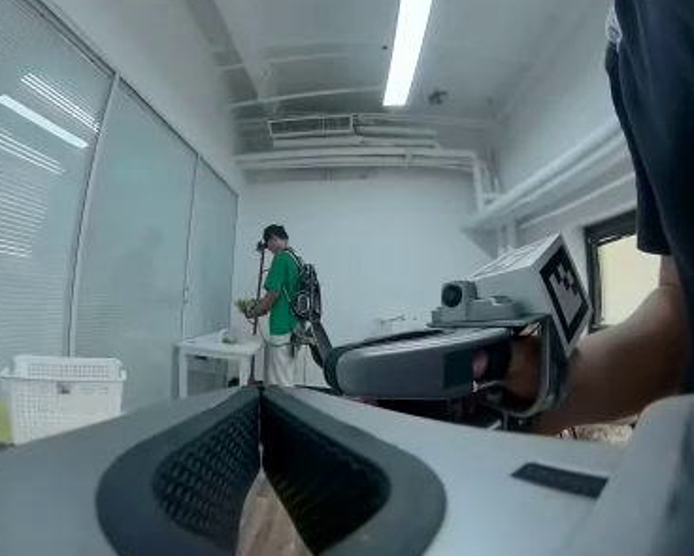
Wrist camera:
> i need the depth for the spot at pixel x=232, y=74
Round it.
Approx. 220 cm.
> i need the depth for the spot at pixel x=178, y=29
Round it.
Approx. 137 cm.
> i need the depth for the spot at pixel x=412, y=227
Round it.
Approx. 322 cm.
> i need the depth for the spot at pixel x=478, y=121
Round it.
Approx. 290 cm.
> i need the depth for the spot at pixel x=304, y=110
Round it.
Approx. 278 cm.
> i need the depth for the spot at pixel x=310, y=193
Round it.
Approx. 313 cm.
